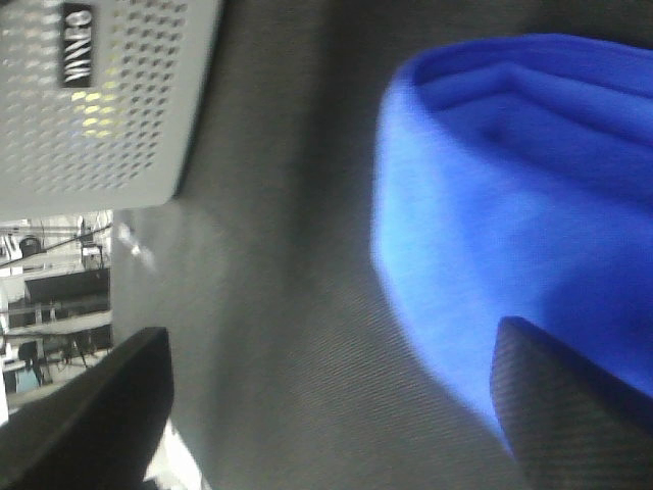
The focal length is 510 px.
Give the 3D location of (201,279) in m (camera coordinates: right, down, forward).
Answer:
(-0.104, 0.043, 0.426)

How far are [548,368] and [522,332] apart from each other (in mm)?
13

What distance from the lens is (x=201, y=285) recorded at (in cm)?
42.7

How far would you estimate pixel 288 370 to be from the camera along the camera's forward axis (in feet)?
1.081

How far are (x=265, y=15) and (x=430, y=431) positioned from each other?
25.1 centimetres

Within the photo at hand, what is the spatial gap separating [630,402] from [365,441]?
0.702 ft

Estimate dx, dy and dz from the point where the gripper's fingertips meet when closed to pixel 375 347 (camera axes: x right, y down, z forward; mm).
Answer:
(25, 30, 141)

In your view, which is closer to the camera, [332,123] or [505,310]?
[505,310]

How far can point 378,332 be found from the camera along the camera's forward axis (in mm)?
259

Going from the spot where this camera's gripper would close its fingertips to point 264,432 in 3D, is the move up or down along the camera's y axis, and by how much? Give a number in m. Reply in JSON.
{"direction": "down", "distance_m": 0.114}

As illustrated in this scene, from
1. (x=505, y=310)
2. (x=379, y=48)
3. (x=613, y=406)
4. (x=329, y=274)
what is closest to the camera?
(x=613, y=406)

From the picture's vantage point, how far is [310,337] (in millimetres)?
305

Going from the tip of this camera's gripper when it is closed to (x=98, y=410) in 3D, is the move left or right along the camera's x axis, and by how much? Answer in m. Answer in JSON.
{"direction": "left", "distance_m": 0.038}

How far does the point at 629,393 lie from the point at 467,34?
0.528 ft

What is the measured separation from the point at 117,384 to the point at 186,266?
36.6cm

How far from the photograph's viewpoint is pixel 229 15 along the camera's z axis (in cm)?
34.8

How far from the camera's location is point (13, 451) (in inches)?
2.75

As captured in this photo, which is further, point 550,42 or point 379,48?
point 379,48

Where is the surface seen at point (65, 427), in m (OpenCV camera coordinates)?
(-0.039, 0.030, 0.077)

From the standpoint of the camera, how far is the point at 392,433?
25.8 centimetres

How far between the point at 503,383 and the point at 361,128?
0.168m

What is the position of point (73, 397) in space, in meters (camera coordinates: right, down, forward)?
(-0.042, 0.028, 0.086)

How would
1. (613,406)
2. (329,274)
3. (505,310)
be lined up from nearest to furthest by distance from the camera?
1. (613,406)
2. (505,310)
3. (329,274)

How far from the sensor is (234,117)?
1.171 feet

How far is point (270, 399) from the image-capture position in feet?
1.154

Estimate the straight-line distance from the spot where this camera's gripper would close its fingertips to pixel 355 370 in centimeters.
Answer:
16.2

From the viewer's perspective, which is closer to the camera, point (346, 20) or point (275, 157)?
point (346, 20)
